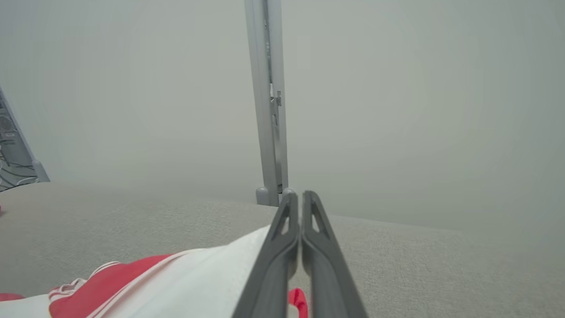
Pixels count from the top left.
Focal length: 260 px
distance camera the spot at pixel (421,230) The camera is separated from the spot at pixel (421,230) by 372 millimeters.
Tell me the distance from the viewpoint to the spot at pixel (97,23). The distance between the lens and the spot at pixel (97,23) is 695 millimeters.
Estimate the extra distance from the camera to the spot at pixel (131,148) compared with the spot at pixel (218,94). The additional distance from the camera to the spot at pixel (131,148), beyond the spot at pixel (218,94), is 175 millimeters.
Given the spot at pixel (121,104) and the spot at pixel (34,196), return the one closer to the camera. Between the spot at pixel (121,104) and the spot at pixel (34,196), the one more in the foreground is the spot at pixel (34,196).
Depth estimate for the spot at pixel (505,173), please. The distance between the lens and the spot at pixel (505,173) is 510 millimeters.
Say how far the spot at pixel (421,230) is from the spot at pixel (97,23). Between the spot at pixel (421,230) and the spot at pixel (97,23), the distance is 881 millimeters.
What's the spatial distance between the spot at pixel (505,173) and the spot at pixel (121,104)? The estimated distance from the spot at pixel (121,104) to the spot at pixel (505,173) is 988 millimeters.
